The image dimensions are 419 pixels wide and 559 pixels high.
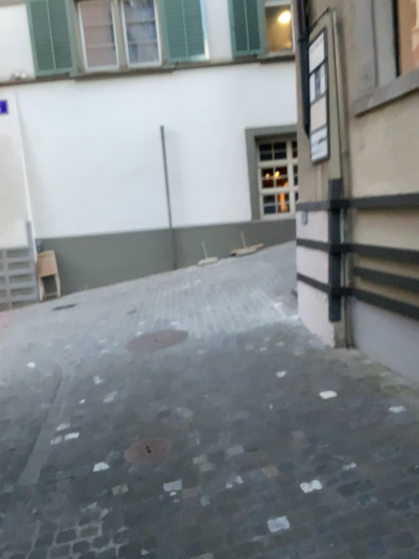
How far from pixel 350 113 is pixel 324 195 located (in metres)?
0.71

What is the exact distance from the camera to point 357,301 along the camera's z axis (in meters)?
3.96

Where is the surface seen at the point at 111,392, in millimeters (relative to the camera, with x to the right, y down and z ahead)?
(-764, 884, 3813)

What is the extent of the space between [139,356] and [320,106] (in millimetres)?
2712

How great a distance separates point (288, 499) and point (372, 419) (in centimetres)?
82

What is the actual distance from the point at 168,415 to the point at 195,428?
314 mm

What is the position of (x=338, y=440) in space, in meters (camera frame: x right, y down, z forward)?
(0.70, 0.87, 2.64)

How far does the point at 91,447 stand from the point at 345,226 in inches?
103

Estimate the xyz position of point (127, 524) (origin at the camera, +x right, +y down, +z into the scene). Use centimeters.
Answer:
(-37, 112, 224)

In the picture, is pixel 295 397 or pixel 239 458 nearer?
pixel 239 458

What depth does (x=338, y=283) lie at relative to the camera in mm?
4214

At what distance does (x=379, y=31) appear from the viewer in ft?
11.0

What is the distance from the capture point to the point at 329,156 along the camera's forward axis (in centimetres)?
404

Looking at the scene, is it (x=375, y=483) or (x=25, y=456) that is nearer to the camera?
(x=375, y=483)

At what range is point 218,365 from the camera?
4.03 meters

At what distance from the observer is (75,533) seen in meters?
2.22

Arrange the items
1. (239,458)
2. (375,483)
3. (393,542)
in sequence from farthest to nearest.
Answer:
(239,458) > (375,483) > (393,542)

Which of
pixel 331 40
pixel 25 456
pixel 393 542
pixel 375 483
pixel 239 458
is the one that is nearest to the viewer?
pixel 393 542

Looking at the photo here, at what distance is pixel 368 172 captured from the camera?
360 cm

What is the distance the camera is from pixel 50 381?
4.21 meters

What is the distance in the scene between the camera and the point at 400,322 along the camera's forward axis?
11.0 feet

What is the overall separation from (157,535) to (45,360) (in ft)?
9.80
